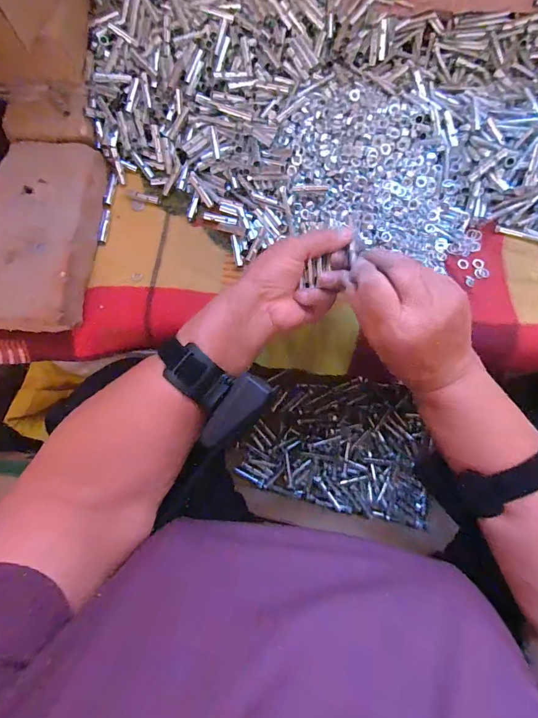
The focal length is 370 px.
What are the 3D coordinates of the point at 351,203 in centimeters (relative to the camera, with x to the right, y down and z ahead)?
(10.0, -18.8, 44.2)

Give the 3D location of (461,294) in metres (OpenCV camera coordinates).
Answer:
(0.150, -0.051, 0.295)

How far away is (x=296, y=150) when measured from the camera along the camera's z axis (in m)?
0.437

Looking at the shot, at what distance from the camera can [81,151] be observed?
16.70 inches

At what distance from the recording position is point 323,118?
43.9cm

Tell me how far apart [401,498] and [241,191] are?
1.756 ft

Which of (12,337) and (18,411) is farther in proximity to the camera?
(18,411)

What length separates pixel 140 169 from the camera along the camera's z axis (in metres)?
0.478

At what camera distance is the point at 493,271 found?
435mm

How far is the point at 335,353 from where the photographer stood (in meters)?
0.433

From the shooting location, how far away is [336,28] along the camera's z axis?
1.539 ft

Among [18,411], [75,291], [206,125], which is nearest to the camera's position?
[75,291]

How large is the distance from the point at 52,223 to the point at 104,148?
13.2 centimetres

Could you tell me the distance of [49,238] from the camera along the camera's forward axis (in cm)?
40.2

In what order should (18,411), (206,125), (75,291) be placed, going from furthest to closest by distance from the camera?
(18,411) > (206,125) > (75,291)

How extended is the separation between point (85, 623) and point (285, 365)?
0.283m

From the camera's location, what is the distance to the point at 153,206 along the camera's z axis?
474 mm

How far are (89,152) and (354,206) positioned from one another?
32.8 centimetres

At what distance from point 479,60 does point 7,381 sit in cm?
88.4

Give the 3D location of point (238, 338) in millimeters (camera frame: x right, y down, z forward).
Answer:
(-27, -18, 325)

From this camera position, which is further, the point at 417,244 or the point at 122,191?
the point at 122,191

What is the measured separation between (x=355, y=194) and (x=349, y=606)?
0.403 m

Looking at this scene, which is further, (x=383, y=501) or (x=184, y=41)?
(x=383, y=501)
